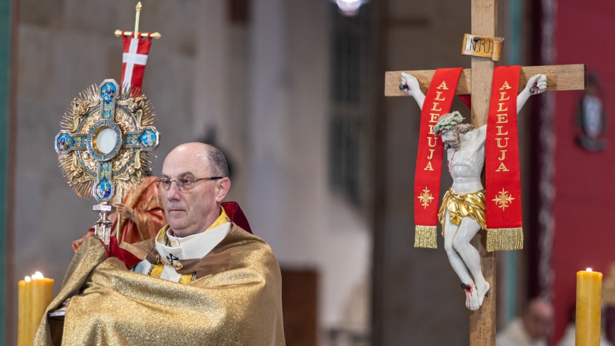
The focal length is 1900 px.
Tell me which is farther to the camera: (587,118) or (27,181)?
(587,118)

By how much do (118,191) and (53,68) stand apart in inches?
169

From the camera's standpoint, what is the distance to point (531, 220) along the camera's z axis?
13.5m

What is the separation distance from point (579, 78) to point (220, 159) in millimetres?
1281

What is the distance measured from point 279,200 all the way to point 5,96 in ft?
44.6

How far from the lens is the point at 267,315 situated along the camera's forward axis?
19.6 feet

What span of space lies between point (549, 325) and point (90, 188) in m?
6.56

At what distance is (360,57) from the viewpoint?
26375mm

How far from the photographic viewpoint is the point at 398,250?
12914mm

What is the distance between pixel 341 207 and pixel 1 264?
16383 mm

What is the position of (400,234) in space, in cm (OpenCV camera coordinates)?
(63, 42, 1296)

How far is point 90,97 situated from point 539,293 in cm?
734

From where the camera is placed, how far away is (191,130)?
12000 mm

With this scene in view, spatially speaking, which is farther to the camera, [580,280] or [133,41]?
[133,41]

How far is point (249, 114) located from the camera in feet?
74.7

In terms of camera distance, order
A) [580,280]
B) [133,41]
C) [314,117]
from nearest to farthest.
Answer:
1. [580,280]
2. [133,41]
3. [314,117]

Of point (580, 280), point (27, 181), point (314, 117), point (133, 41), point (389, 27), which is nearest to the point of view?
point (580, 280)

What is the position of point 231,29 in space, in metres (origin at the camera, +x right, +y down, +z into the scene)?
(-0.90, -1.70, 22.47)

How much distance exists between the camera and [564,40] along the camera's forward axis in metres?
13.5

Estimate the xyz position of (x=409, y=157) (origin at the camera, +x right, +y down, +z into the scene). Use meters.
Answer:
(0.69, -0.10, 12.82)

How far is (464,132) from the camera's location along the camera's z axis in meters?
5.96

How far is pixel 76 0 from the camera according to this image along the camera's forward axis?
10734mm

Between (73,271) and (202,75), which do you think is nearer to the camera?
(73,271)
